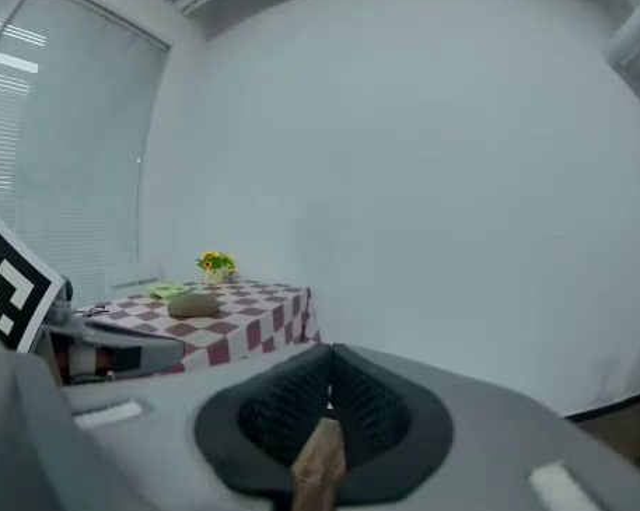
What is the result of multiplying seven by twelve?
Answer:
Seven multiplied by twelve equals eighty-four.
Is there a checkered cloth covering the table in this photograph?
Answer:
Yes, the table is covered with a checkered cloth.
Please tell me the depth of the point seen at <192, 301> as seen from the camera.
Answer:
596 mm.
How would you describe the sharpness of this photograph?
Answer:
The photograph is somewhat soft, with limited fine detail.
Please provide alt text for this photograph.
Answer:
A gripper's-eye view of a room with plain pale walls, window blinds, and a table with yellow flowers on it.
